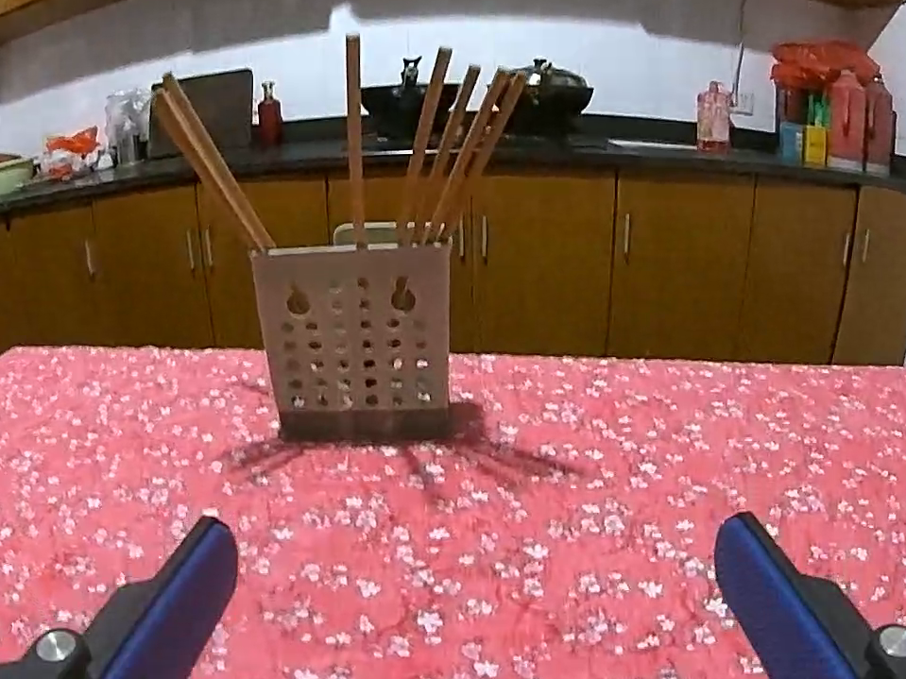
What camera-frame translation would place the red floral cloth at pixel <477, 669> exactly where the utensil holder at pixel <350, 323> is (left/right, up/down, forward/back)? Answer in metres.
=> left by 0.084 m / up by 0.164 m / forward by 0.143 m
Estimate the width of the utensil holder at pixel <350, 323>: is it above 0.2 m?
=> no
